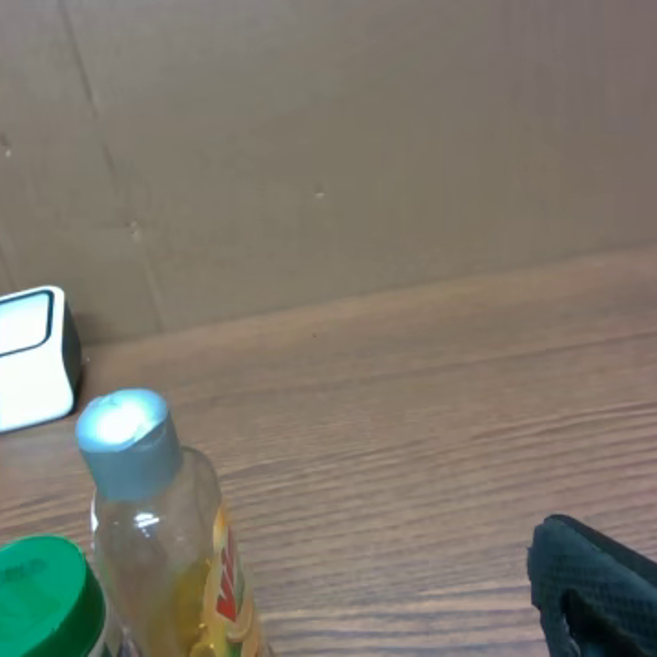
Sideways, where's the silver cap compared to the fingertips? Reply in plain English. Centering the tool tip on the silver cap calls for a sideways translation of 1.5 inches left.
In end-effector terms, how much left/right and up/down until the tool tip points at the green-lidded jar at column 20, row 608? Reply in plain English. Lining the jaws up with the green-lidded jar at column 20, row 608 requires a translation of 3.6 inches left and 5.0 inches down.
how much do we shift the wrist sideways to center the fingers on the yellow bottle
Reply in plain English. I need to move sideways to line up with the yellow bottle, and the move is 1.1 inches left.
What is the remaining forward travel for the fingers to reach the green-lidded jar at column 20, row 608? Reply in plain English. For the fingertips to be even with the green-lidded jar at column 20, row 608, the arm must advance 3.7 inches.
